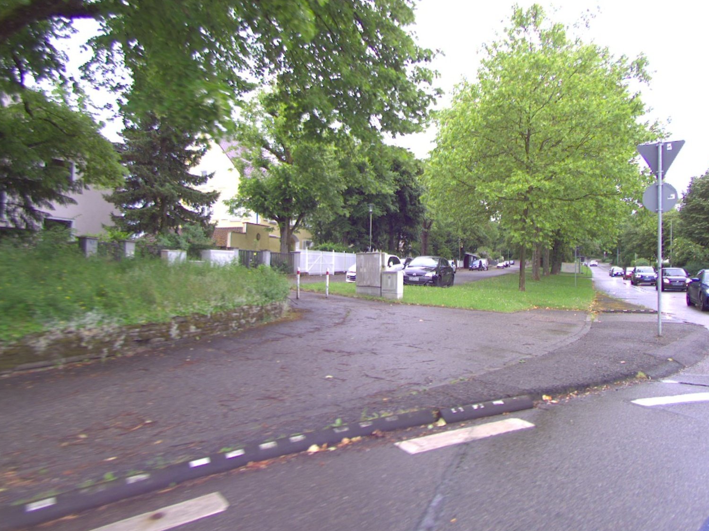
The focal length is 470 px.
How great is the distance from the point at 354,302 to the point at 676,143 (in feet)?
28.6

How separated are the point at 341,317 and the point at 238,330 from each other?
3002mm

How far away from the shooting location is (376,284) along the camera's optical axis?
1567 cm

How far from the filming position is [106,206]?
24.4 meters

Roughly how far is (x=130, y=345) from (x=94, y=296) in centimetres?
89

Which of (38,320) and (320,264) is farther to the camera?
(320,264)

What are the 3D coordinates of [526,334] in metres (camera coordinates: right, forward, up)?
(3.44, 9.29, -1.32)

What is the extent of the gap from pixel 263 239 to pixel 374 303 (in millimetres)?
22617

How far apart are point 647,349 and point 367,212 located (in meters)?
31.9

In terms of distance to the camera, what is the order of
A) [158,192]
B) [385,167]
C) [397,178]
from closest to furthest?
[385,167], [158,192], [397,178]

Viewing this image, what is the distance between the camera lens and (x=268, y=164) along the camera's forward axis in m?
27.3

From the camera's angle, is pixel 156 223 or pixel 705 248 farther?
pixel 705 248

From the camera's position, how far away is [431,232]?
69148 mm

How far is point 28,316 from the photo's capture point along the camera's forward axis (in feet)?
18.8

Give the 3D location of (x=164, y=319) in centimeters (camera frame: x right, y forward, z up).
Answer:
(-276, 692, -76)

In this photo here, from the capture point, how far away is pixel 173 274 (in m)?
9.18

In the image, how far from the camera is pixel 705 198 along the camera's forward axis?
41.6 m

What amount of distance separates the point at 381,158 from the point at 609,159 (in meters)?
13.4

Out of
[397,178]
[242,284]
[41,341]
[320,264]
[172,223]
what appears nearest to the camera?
[41,341]

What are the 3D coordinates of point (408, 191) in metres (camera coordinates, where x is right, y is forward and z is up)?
(5.46, 46.93, 7.17)

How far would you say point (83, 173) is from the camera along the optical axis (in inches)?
578

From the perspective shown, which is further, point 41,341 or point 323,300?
point 323,300

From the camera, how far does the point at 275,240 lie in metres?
36.6
